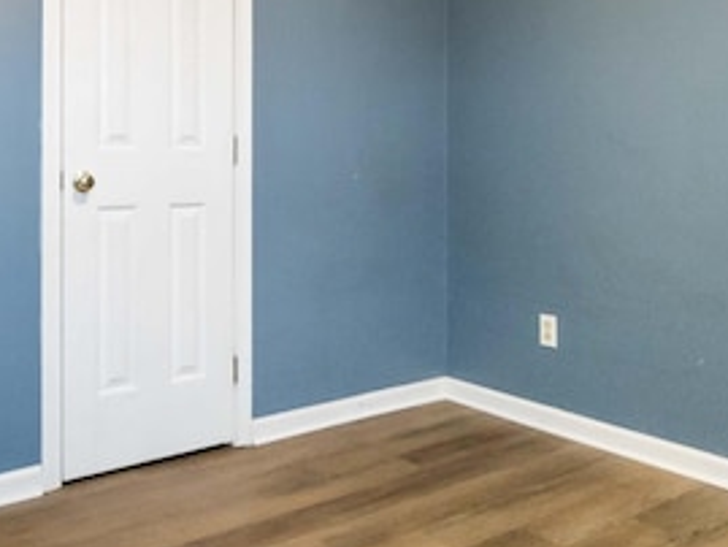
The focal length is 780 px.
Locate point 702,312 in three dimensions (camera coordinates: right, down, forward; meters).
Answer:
(1.07, 0.11, 2.62)

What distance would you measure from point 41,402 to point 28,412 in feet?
0.16

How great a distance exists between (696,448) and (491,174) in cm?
121

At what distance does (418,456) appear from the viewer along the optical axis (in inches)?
108

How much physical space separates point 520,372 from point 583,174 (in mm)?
808

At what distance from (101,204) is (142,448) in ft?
2.66

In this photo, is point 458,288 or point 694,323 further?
point 458,288

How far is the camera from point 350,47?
296cm

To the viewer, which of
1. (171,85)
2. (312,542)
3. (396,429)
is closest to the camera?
(312,542)

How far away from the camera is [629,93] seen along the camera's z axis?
2.72 meters

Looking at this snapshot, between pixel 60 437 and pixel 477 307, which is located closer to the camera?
pixel 60 437

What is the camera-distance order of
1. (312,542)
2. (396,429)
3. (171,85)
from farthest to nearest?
(396,429)
(171,85)
(312,542)

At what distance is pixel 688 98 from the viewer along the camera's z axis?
8.46 ft

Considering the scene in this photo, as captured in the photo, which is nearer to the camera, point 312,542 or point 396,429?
point 312,542

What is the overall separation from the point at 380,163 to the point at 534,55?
713 mm

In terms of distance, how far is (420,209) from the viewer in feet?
10.7

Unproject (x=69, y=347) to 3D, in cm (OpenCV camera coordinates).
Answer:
(-91, 23, 235)

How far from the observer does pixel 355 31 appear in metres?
2.97

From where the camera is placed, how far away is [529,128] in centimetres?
302

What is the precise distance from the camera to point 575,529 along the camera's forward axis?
2257 millimetres

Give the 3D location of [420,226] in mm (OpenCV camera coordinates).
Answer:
(225, -206, 3279)

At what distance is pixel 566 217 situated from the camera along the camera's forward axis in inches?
116

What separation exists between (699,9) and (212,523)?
7.08 feet
